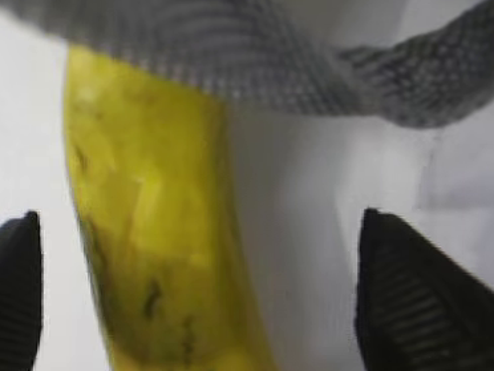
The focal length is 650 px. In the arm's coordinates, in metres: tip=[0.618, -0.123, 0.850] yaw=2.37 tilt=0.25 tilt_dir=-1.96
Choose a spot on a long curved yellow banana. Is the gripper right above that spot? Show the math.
Long curved yellow banana: pixel (161, 279)
Spot straight below the gripper: (195, 257)
Error right in the picture ≈ -0.006 m
Error up in the picture ≈ -0.003 m
Picture right, in the arm's axes = (cos(yaw), sin(yaw)) = (cos(2.37), sin(2.37)) = (-0.717, 0.697)
Picture up, in the arm's axes = (-sin(yaw), cos(yaw)) = (-0.697, -0.717)
Move = error right * picture right + error up * picture up = -0.006 * (-0.717, 0.697) + (-0.003) * (-0.697, -0.717) = (0.006, -0.002) m
New position = tip + move = (0.618, -0.123) + (0.006, -0.002) = (0.624, -0.125) m
Length of the move = sqrt(0.006^2 + (-0.002)^2) = 0.006 m
Lined up (within 0.02 m)? 0.006 < 0.02, so yes
